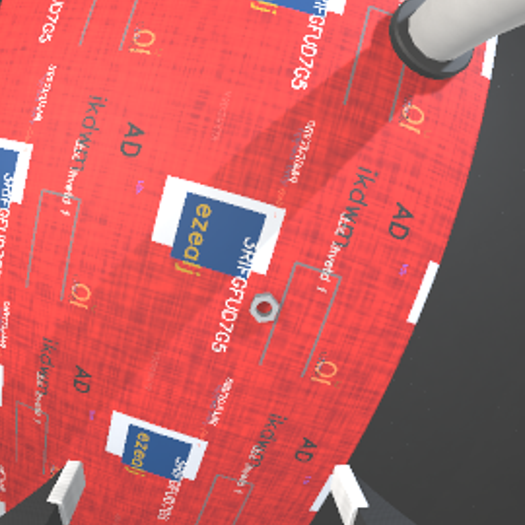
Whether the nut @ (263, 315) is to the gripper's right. yes
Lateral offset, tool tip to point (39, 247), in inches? 7.5 in to the left
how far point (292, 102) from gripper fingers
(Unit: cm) 33.4 cm
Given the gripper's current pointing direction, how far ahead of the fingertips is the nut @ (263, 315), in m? 0.249 m
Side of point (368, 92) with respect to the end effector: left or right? right
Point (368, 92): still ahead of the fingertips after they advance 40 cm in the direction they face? no
